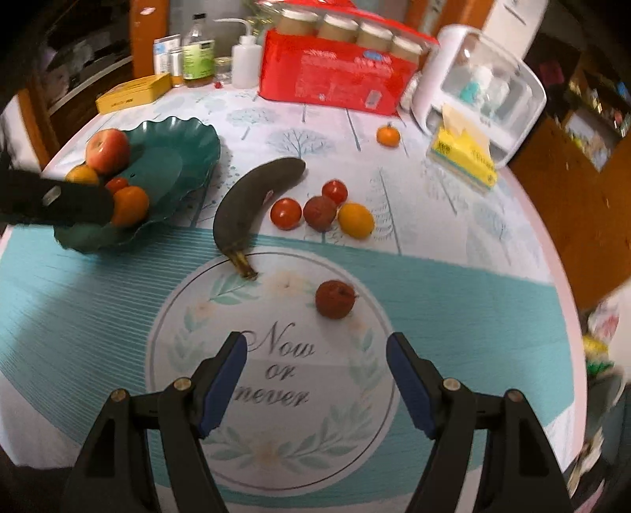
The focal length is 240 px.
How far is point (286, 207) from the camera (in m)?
0.210
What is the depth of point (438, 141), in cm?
33.1
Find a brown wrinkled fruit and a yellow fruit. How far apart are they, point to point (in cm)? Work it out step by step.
Brown wrinkled fruit: at (334, 296), depth: about 17.6 cm
Yellow fruit: at (355, 219), depth: about 21.8 cm
Offset across the image: about 7.0 cm
Depth offset = 21.8 - 17.6 = 4.2 cm
Total distance = sqrt(offset across the image^2 + depth offset^2) = sqrt(7.0^2 + 4.2^2) = 8.2 cm
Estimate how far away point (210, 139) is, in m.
0.246
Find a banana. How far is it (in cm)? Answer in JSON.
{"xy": [235, 214], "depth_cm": 19.2}
